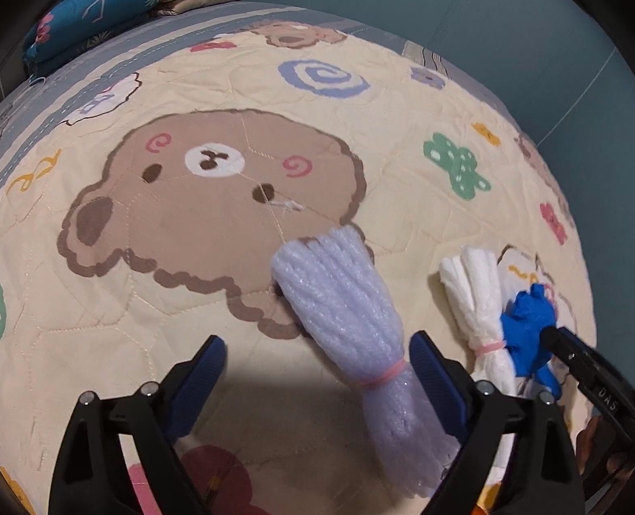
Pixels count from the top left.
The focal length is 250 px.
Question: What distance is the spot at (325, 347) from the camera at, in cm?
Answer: About 11.6 cm from the camera.

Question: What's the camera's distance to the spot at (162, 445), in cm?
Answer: About 4.2 cm from the camera.

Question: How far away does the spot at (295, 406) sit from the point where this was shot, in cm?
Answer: Somewhere near 11.1 cm.

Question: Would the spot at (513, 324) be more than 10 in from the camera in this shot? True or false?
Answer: false

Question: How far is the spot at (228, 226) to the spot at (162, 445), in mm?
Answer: approx 124 mm

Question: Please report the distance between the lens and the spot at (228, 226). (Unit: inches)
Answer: It's 5.7 in away.

